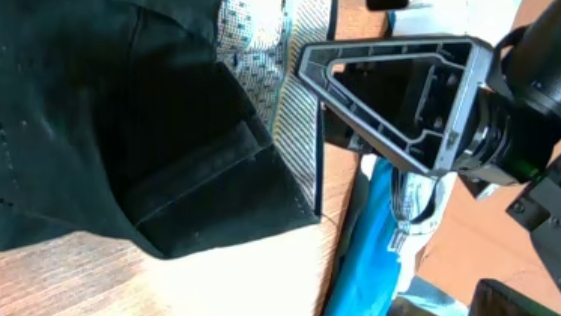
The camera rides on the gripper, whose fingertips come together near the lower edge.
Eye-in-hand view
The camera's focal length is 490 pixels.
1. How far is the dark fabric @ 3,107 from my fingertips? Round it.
10 cm
